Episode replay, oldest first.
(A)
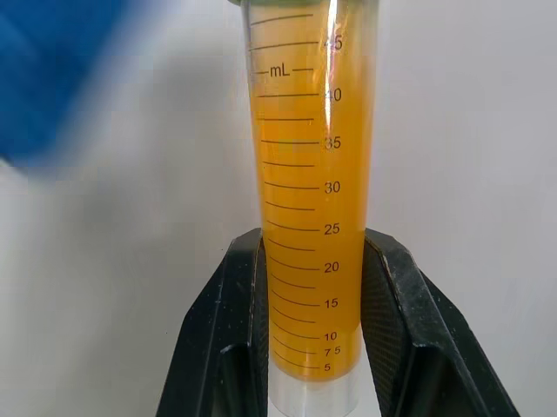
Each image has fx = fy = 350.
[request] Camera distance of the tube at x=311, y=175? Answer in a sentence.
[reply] The z-distance from the camera to the tube at x=311, y=175 is 7.3 centimetres.
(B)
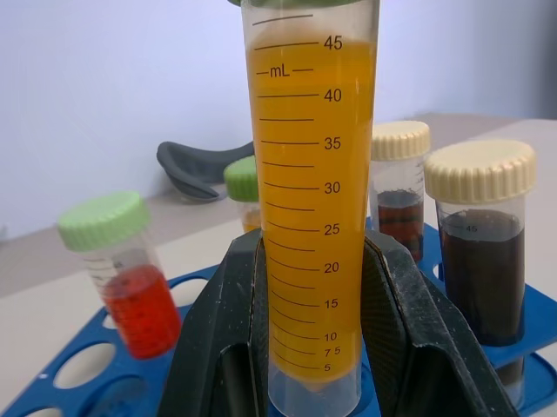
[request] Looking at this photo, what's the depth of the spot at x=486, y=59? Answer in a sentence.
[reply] The distance between the lens and the spot at x=486, y=59 is 78.9 centimetres.
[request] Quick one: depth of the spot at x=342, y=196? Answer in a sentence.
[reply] In camera coordinates, the spot at x=342, y=196 has a depth of 7.5 centimetres.
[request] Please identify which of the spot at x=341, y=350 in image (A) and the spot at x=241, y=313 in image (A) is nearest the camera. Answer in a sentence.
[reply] Comparing the spot at x=341, y=350 in image (A) and the spot at x=241, y=313 in image (A), the smaller distance from the camera belongs to the spot at x=241, y=313 in image (A).
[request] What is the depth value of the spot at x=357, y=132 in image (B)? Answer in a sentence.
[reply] The spot at x=357, y=132 in image (B) is at a depth of 7.2 centimetres.
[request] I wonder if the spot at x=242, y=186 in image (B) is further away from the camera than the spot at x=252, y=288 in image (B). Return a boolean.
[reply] True
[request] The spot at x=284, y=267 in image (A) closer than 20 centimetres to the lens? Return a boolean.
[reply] True
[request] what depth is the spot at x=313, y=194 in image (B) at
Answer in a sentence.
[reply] As far as I can tell, the spot at x=313, y=194 in image (B) is 7.4 centimetres from the camera.
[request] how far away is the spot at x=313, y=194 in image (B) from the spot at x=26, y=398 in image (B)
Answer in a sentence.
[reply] As the crow flies, the spot at x=26, y=398 in image (B) to the spot at x=313, y=194 in image (B) is 17.3 centimetres.
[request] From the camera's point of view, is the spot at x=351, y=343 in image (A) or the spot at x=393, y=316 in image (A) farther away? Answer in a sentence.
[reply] From the camera's viewpoint, the farther of the spot at x=393, y=316 in image (A) and the spot at x=351, y=343 in image (A) is the spot at x=351, y=343 in image (A).
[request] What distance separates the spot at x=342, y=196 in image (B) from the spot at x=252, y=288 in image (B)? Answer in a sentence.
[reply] The actual distance between the spot at x=342, y=196 in image (B) and the spot at x=252, y=288 in image (B) is close to 2.7 centimetres.
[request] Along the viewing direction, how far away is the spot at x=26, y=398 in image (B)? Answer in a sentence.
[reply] The range from the camera to the spot at x=26, y=398 in image (B) is 15.6 centimetres.
